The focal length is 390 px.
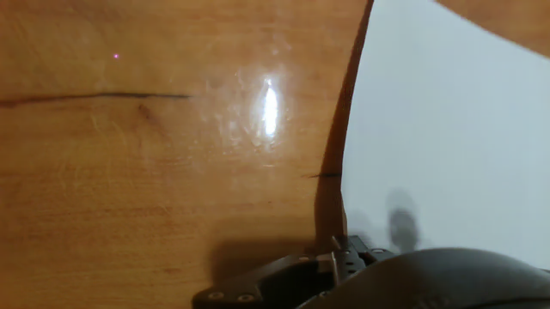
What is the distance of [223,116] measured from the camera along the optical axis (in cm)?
29.1

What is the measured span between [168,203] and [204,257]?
48 mm

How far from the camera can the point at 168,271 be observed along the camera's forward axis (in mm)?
285

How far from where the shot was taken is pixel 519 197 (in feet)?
0.952

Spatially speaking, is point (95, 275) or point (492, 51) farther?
point (492, 51)

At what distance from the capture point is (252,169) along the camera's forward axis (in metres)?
0.292

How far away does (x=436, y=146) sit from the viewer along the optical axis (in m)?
0.284

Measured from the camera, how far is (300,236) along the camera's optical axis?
0.294 meters

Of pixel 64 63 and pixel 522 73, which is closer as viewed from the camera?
pixel 64 63

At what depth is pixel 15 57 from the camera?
0.278 m

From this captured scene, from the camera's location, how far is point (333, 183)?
29.4 centimetres

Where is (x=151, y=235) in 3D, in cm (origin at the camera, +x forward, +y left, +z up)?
(28.4, 9.4, -5.8)

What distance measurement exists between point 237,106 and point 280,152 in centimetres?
4.8

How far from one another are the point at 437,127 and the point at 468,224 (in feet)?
0.245

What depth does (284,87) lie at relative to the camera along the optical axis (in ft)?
0.968

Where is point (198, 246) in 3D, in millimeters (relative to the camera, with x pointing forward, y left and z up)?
(287, 60, -67)

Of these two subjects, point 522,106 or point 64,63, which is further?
point 522,106

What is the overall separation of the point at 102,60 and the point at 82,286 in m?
0.163

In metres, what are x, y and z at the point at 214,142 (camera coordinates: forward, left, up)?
(0.289, 0.049, 0.010)

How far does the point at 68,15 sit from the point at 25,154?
4.12 inches

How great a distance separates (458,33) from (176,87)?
222mm
